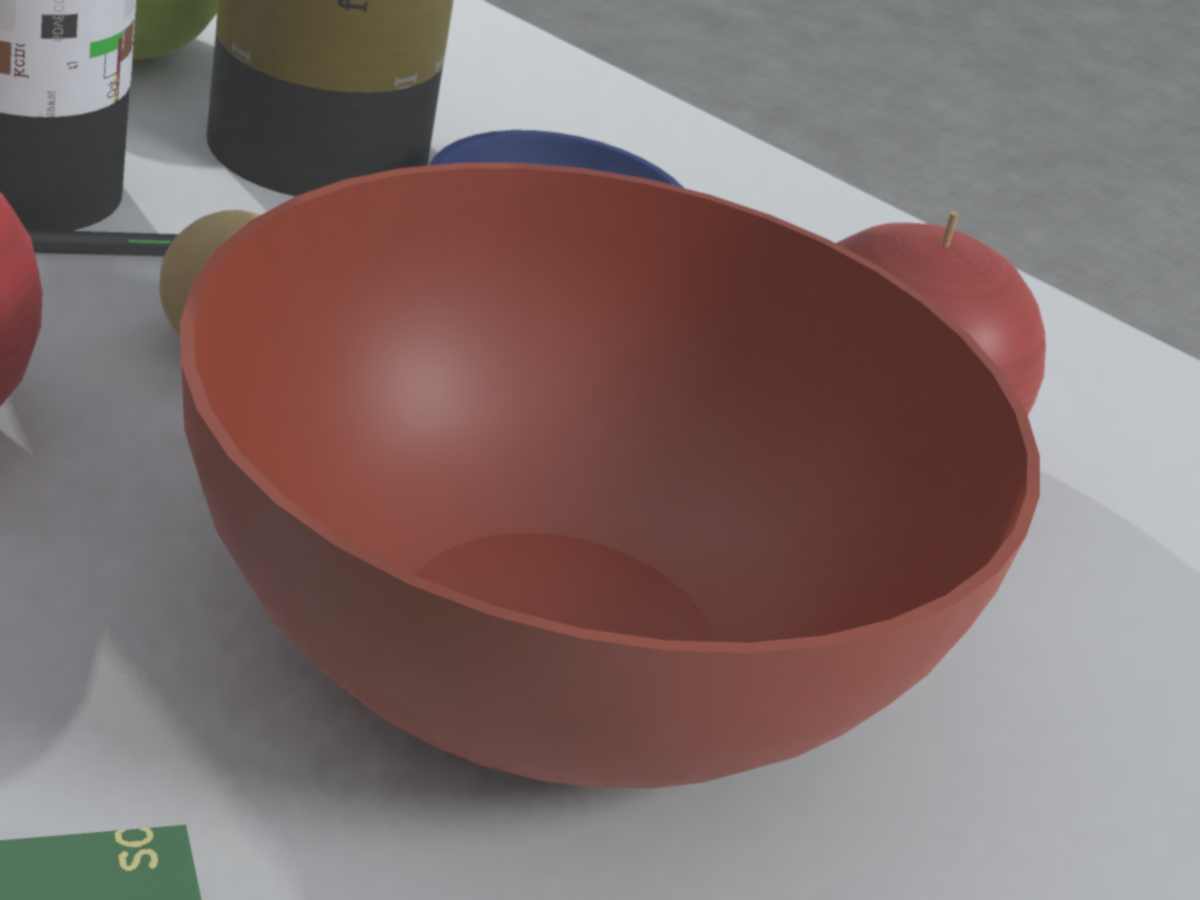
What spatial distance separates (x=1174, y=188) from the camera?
8.065 feet

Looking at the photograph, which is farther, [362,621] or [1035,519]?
[1035,519]

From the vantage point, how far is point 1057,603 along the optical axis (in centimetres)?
59.2

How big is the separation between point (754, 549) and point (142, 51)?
12.35 inches

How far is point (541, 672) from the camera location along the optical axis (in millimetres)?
417

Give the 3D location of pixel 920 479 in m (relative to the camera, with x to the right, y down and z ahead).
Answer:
(0.081, 0.007, 0.542)

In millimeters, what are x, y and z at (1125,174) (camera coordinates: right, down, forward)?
(606, -318, 2465)

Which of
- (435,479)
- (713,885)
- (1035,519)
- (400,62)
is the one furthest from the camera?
(400,62)

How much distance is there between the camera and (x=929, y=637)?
444 millimetres

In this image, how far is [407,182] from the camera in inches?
21.79

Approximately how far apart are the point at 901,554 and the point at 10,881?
233 millimetres

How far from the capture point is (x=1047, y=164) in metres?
2.448

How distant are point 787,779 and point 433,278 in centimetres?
16.4

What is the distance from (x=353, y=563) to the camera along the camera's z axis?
419mm

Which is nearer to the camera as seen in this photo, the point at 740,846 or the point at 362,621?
the point at 362,621

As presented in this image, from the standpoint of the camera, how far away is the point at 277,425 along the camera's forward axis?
0.532 metres

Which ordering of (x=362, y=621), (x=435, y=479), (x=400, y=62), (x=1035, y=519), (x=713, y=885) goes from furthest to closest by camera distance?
(x=400, y=62)
(x=1035, y=519)
(x=435, y=479)
(x=713, y=885)
(x=362, y=621)

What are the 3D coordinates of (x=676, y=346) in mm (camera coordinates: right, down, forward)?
(21, -28, 585)

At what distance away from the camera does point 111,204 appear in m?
0.669

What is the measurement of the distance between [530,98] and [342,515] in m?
0.298

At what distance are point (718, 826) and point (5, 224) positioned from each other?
0.228m

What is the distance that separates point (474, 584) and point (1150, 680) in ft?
0.600

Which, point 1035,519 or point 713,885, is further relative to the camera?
point 1035,519
